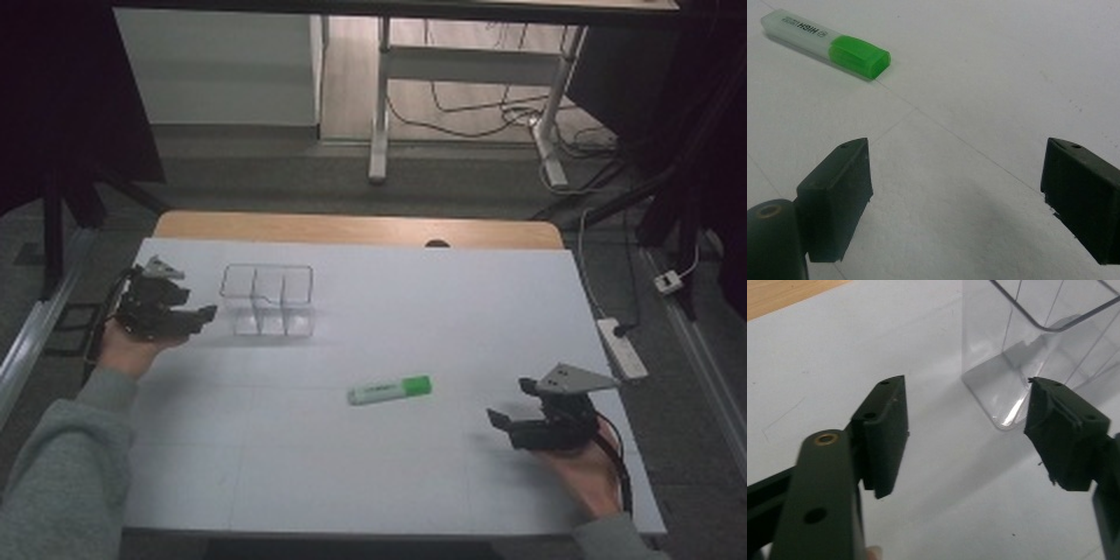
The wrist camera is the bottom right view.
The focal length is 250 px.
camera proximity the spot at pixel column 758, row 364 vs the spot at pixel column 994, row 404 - The spot at pixel column 994, row 404.
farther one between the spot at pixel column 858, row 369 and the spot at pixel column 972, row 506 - The spot at pixel column 858, row 369.
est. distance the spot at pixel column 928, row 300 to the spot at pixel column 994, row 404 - 5.1 inches.
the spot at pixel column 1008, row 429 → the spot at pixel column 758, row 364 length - 8.3 inches.
